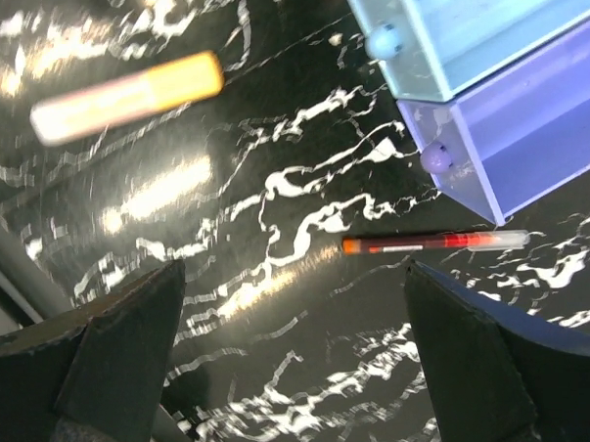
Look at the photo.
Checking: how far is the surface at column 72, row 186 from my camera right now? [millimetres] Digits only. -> 259
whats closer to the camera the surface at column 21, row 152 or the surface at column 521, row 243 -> surface at column 21, row 152
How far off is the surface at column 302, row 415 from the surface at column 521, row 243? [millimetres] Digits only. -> 232
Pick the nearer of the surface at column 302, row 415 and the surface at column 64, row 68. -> surface at column 64, row 68
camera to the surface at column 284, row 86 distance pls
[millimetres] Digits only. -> 250
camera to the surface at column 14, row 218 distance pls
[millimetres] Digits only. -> 263
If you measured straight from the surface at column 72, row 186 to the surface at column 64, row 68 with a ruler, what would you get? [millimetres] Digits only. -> 75
